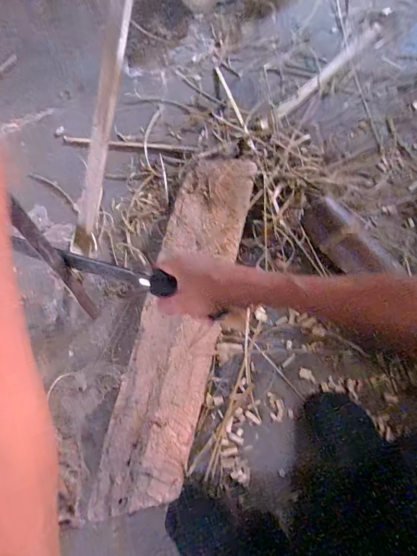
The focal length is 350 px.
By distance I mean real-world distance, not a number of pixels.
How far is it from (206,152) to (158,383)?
0.40 meters

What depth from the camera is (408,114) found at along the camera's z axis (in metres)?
0.69

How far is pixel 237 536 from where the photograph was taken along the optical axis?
48.6 centimetres

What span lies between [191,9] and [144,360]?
718 millimetres

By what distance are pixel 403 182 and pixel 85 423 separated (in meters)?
0.68

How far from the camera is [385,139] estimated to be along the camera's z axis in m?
0.67

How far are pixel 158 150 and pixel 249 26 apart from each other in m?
0.34

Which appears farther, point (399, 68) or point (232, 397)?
point (399, 68)

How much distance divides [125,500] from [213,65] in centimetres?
76.1

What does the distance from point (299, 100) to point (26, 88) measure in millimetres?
526

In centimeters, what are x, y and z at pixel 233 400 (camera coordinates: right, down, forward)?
(3.8, 19.1, 54.0)

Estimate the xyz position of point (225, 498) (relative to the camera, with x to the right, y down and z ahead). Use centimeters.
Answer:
(2.5, 31.9, 50.3)

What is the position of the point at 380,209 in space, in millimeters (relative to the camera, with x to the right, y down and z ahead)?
(307, -123, 622)

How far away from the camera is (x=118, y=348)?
1.838 ft

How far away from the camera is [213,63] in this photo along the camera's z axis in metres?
0.69

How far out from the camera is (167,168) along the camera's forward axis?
0.62 m

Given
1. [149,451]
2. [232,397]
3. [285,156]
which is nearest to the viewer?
[149,451]

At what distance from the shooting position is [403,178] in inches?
25.38

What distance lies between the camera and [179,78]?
684 millimetres

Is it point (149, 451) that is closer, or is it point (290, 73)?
point (149, 451)

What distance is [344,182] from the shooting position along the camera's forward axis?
0.63 meters

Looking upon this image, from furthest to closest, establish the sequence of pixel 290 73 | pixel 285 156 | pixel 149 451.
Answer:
pixel 290 73 > pixel 285 156 > pixel 149 451

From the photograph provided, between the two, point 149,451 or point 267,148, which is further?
point 267,148
